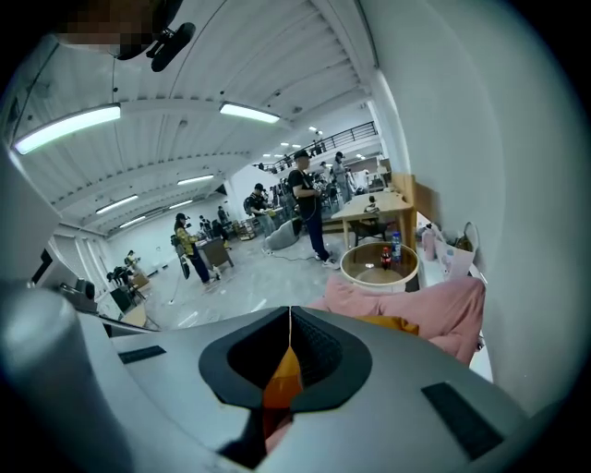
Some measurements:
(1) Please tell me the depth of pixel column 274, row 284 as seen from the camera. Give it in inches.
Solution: Roughly 75.1 inches
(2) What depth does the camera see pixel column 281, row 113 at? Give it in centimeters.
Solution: Roughly 232.6 centimeters
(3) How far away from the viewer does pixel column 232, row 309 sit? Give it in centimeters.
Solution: Roughly 161.2 centimeters
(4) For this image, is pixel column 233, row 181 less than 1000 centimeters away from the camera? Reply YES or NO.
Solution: YES
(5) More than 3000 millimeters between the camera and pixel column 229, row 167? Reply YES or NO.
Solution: YES
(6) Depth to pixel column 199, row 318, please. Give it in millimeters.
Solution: Roughly 1559 millimeters
